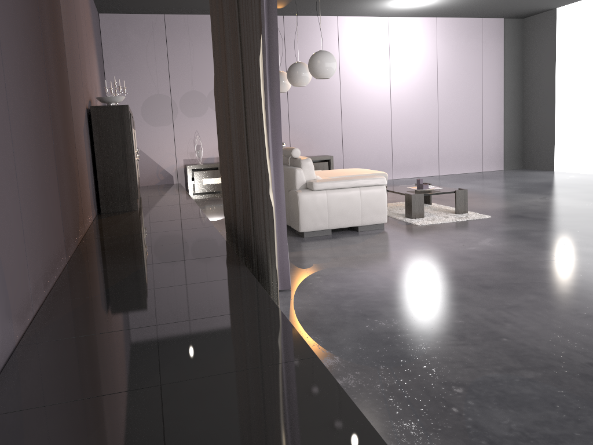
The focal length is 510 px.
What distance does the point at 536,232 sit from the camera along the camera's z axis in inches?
185

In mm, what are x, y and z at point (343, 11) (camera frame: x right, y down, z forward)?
(810, -3179, 8807)

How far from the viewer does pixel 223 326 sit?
198 centimetres

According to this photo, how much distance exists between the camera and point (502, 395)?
1.95 metres

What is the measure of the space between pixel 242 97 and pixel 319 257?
1.52 m

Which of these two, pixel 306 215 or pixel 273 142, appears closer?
pixel 273 142

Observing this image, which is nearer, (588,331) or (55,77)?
(588,331)

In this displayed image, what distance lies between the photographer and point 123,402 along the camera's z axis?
1.45 meters

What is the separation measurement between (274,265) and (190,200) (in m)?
3.26

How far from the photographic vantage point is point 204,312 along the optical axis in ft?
7.07

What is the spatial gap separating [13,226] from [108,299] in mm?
565

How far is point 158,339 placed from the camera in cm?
188

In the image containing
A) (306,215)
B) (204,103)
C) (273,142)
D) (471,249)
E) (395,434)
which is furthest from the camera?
(204,103)

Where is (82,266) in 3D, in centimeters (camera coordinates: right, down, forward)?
(-127, 41, 304)

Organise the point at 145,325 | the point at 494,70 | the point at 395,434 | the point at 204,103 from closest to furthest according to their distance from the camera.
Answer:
the point at 395,434 → the point at 145,325 → the point at 204,103 → the point at 494,70

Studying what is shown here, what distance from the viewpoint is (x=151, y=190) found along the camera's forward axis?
7.22m

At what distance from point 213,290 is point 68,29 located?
2.93 meters

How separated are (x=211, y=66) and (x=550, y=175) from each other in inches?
244

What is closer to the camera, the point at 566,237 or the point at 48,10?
the point at 48,10

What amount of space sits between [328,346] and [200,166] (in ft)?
20.5

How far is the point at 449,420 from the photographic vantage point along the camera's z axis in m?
1.80

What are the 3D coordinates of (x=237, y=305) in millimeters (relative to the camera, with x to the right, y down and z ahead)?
(-254, 467, 2220)

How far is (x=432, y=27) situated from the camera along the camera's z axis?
9.68m
